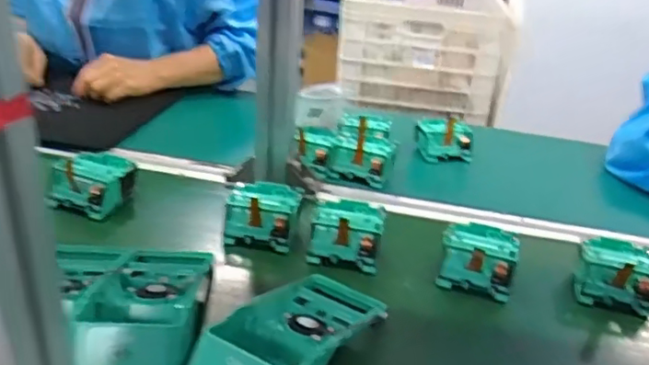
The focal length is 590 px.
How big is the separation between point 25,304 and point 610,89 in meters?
1.588

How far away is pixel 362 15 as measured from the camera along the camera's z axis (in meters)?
1.530

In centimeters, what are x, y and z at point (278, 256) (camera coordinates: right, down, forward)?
(-4.9, 7.8, 62.5)

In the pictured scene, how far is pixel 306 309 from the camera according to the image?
0.519 metres

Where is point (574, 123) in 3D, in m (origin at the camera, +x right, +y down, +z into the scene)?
(0.732, -0.172, 1.674)

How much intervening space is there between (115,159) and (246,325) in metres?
0.319

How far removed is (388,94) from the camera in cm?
165.7

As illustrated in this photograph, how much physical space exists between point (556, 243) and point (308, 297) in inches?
10.92

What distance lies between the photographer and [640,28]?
1.425 metres

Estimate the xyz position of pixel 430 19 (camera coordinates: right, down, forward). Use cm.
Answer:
(27.9, -42.9, 153.5)

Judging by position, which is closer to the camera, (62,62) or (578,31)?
(62,62)

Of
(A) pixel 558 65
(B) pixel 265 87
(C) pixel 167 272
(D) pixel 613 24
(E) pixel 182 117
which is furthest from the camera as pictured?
(A) pixel 558 65

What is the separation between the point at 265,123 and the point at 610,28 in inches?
47.41

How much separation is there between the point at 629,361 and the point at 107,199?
55.4 cm

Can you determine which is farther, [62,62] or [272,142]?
[62,62]

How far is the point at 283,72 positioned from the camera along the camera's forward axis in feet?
2.179

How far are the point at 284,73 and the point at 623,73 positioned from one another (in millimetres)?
1175

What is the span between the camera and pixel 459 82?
1594 millimetres

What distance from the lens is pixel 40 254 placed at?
0.923 ft

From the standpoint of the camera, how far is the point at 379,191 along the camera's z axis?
748 mm

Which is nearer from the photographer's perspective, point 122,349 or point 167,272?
point 122,349

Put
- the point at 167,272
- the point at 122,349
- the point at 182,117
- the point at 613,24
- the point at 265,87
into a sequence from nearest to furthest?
the point at 122,349 < the point at 167,272 < the point at 265,87 < the point at 182,117 < the point at 613,24

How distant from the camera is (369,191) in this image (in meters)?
0.729
